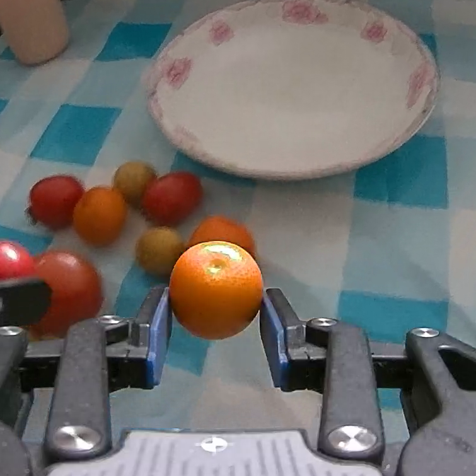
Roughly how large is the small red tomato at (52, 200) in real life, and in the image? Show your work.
Physical size ≈ 3.1 cm
Edge pixels: (43, 223), (63, 175)
Size in the image = √((63 − 43)² + (223 − 175)²) = 52 px
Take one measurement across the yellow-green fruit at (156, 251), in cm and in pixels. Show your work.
Physical size ≈ 2.5 cm
Edge pixels: (145, 270), (171, 228)
Size in the image = √((171 − 145)² + (270 − 228)²) = 49 px
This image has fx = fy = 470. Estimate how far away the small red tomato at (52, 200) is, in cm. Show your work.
Depth = focal length × physical size ÷ size in the image = 470 × 3.1 ÷ 52 = 28.0 cm
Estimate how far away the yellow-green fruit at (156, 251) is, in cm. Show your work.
Depth = focal length × physical size ÷ size in the image = 470 × 2.5 ÷ 49 = 24.0 cm
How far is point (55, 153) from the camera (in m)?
0.313
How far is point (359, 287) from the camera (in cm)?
21.7
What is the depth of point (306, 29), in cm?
33.1
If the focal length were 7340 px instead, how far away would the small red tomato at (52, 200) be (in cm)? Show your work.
Depth = focal length × physical size ÷ size in the image = 7340 × 3.1 ÷ 52 = 437.6 cm
